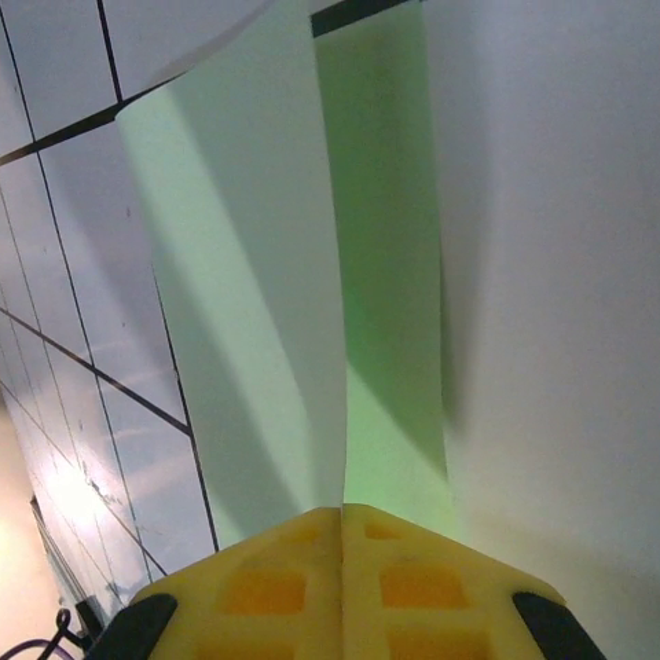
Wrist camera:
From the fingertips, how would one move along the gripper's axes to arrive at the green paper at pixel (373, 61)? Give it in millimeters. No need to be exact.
4 millimetres right / 73 millimetres up / 19 millimetres forward

